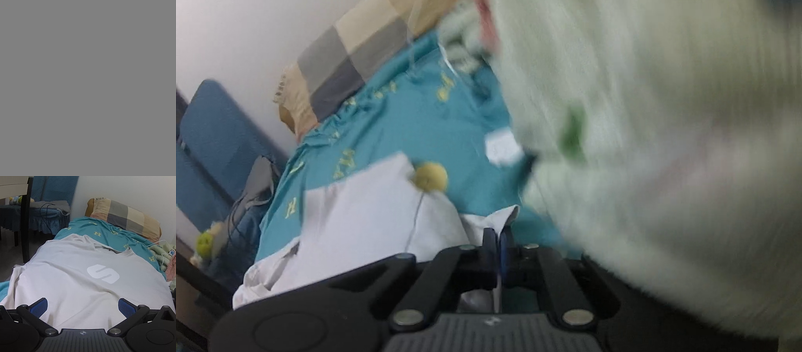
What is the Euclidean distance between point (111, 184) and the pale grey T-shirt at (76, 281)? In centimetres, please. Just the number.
116.6

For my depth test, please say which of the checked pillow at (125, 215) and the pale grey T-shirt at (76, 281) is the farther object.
checked pillow

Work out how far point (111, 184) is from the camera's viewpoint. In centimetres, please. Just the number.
95.2

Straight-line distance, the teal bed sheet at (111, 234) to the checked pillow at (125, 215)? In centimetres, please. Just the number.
36.0

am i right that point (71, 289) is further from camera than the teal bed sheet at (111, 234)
No

